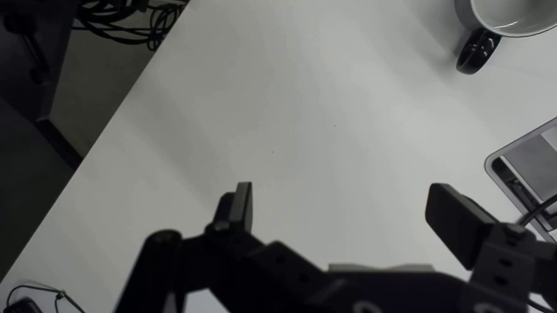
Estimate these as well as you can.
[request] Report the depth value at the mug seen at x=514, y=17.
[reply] 34.5 cm
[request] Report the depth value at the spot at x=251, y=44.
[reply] 46.0 cm
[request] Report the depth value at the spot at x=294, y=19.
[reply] 42.7 cm
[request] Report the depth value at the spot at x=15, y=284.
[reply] 100.9 cm
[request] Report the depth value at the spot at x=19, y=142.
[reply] 190.6 cm
